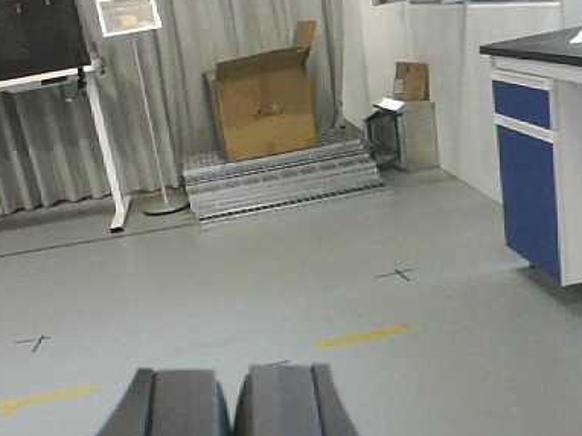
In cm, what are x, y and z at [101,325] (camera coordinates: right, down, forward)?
(-68.2, 38.7, 266.5)

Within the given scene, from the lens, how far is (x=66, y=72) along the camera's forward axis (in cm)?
359.0

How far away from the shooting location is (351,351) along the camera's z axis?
221.8cm

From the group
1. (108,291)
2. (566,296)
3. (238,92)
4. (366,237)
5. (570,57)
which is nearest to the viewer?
(570,57)

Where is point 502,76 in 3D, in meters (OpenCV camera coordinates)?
(0.647, -0.435, 2.402)

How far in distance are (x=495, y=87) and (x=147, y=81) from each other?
7.960 ft

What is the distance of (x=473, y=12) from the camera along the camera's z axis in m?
3.302

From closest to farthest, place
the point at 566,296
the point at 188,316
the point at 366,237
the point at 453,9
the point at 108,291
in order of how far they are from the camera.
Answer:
1. the point at 566,296
2. the point at 188,316
3. the point at 108,291
4. the point at 366,237
5. the point at 453,9

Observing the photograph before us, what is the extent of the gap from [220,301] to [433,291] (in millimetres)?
750

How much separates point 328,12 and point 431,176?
46.74 inches

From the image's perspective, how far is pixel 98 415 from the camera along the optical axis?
2043 mm

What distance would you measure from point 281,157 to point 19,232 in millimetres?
1513

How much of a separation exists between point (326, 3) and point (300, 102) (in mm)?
774

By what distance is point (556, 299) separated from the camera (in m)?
2.382

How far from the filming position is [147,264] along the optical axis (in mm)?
3253

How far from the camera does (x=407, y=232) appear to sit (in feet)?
10.471

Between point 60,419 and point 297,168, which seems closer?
point 60,419

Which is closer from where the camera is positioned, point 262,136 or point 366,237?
point 366,237

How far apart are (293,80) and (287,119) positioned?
0.207 meters

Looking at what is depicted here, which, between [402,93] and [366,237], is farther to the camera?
[402,93]

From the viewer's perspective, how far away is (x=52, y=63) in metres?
3.615

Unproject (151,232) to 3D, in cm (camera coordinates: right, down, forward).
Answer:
(-69.8, 7.2, 372.9)

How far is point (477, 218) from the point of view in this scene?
321.7cm
